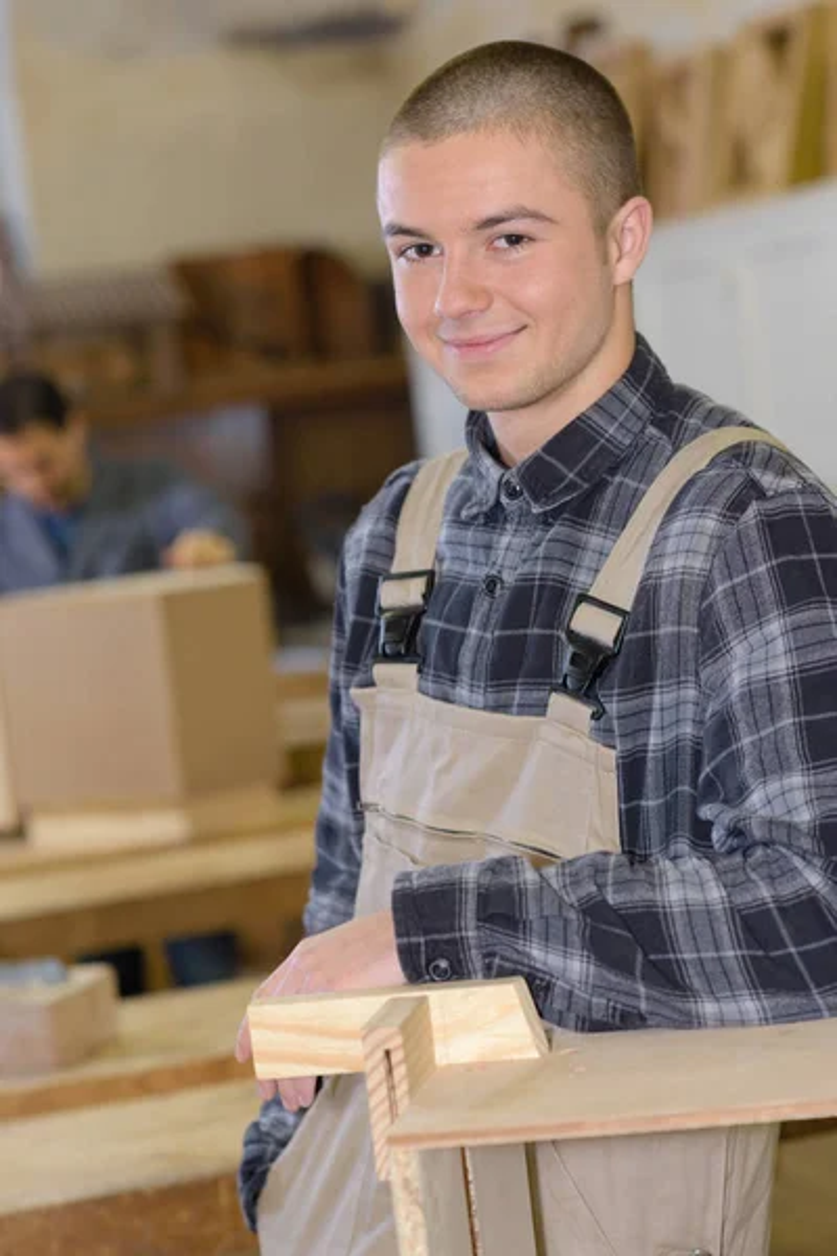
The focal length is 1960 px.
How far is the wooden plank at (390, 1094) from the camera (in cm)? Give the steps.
Opposite edges: (374, 1018), (387, 1180)
True size ≈ 10.2 cm
Size in pixels = √((387 − 374)² + (1180 − 1018)²) = 163 px
Distance from the camera = focal length × true size / size in pixels = 1960 × 10.2 / 163 = 122.7 cm
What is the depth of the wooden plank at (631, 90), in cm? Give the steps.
Opposite edges: (597, 57), (645, 156)
True size ≈ 26.7 cm
Size in pixels = √((645 − 597)² + (156 − 57)²) = 110 px
Distance from the camera = focal length × true size / size in pixels = 1960 × 26.7 / 110 = 475.7 cm
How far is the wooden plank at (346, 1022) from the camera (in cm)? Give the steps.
Opposite edges: (250, 1041), (540, 1019)
True size ≈ 19.7 cm
Size in pixels = √((540 − 250)² + (1041 − 1019)²) = 291 px
Distance from the camera = focal length × true size / size in pixels = 1960 × 19.7 / 291 = 132.7 cm
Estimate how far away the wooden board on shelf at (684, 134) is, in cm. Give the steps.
Opposite edges: (684, 55), (682, 217)
True size ≈ 37.7 cm
Size in pixels = √((684 − 682)² + (217 − 55)²) = 162 px
Distance from the camera = focal length × true size / size in pixels = 1960 × 37.7 / 162 = 456.1 cm
